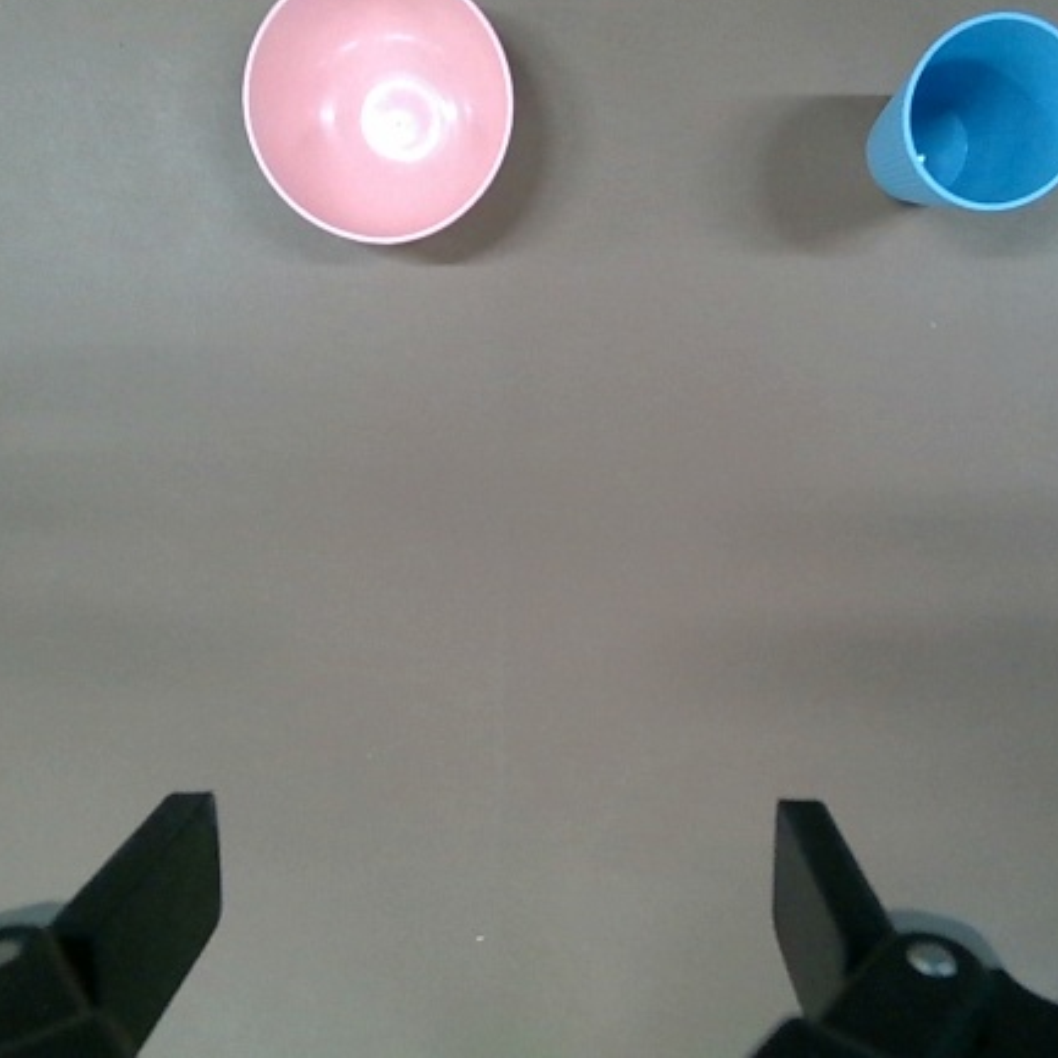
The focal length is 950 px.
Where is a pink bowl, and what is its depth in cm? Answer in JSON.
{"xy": [379, 81], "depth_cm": 50.5}
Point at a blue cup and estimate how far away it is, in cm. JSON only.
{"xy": [983, 130], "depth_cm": 48.9}
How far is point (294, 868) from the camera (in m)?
0.603
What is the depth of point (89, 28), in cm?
51.7
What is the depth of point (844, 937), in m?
0.113
